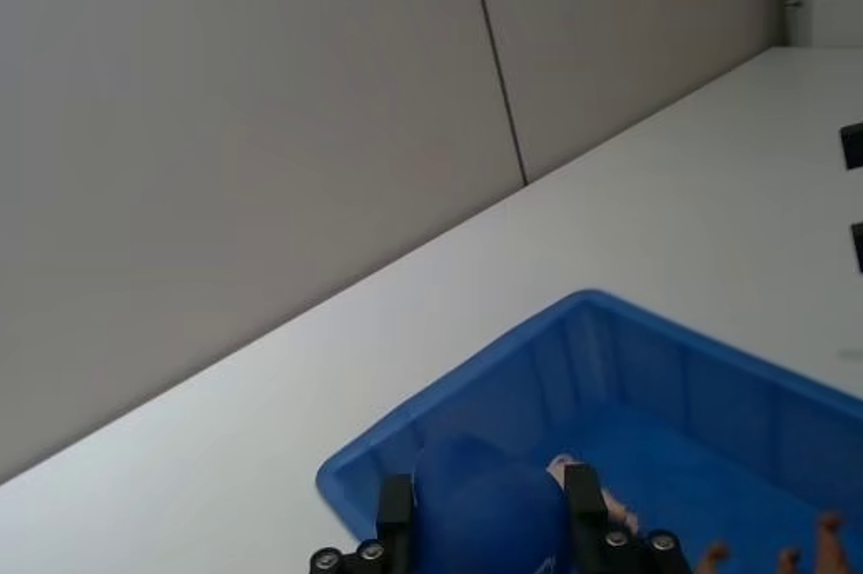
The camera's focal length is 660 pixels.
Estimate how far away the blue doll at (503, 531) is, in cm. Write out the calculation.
Real size ≈ 3.6 cm
Opposite edges: (418, 533), (567, 531)
Size in pixels = sqrt((567 - 418)^2 + (533 - 531)^2) = 149 px
Depth = focal length * real size / size in pixels = 660 * 3.6 / 149 = 15.9 cm
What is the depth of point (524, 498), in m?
0.157
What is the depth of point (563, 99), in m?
0.684
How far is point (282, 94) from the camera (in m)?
0.512
